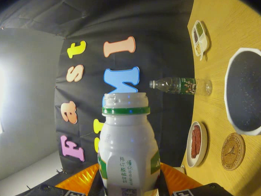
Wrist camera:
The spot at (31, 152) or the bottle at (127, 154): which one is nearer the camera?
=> The bottle at (127, 154)
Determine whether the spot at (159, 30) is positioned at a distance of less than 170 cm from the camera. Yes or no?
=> Yes
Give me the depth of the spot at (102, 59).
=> About 89.5 cm
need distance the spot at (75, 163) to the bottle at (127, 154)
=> About 134.8 cm
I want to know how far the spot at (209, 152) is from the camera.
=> About 26.6 cm
